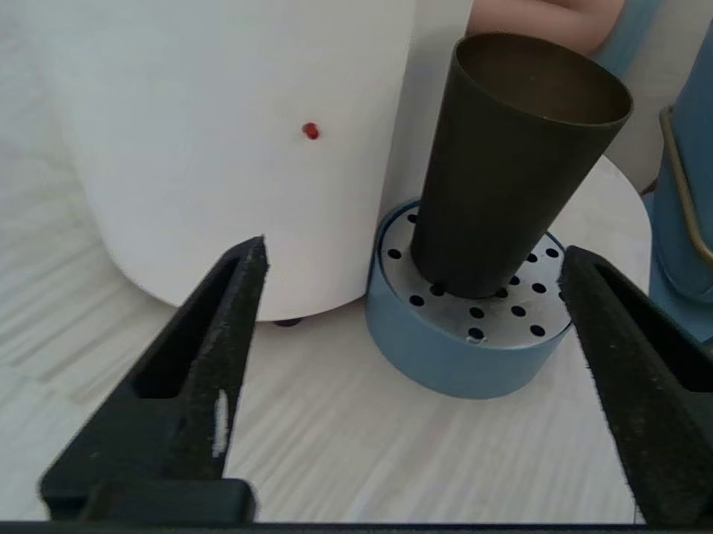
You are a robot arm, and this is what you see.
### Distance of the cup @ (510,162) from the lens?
Approx. 18.5 cm

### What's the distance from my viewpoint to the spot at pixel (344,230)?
Approx. 23.7 cm

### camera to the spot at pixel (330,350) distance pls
Approx. 28.0 cm

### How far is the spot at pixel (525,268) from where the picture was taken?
Approx. 27.4 cm

